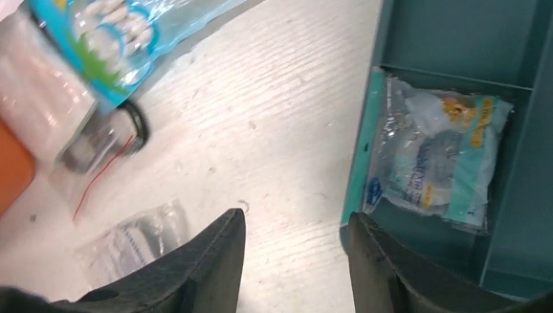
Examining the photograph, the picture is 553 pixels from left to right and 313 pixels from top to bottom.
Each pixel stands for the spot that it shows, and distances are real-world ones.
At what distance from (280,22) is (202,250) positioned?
165 mm

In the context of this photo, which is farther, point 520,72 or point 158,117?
point 158,117

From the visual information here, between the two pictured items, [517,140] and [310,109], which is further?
[310,109]

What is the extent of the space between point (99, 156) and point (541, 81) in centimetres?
26.1

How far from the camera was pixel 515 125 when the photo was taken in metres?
0.20

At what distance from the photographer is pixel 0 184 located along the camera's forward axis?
253mm

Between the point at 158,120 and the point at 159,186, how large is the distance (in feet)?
0.14

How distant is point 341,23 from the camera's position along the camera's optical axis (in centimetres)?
22.8

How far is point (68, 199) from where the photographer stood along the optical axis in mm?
279

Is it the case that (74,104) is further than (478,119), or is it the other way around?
(74,104)

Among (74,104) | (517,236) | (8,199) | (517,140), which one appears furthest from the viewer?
(8,199)

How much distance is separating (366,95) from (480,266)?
114mm

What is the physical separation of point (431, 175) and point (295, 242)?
91mm

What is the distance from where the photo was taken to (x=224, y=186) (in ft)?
0.84

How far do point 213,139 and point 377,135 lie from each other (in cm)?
9.7

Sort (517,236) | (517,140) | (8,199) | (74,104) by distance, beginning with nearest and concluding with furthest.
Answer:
1. (517,140)
2. (517,236)
3. (74,104)
4. (8,199)

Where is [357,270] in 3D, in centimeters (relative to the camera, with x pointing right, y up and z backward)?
(2.4, -3.4, -12.2)

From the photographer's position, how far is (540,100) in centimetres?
21.3

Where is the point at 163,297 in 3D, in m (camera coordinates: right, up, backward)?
(-0.019, -0.024, -0.072)

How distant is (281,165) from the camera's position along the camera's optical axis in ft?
0.81

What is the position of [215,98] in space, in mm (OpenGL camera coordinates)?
(-35, 34, -248)

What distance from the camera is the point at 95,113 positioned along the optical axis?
26.0 centimetres

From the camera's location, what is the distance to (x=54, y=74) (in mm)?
247
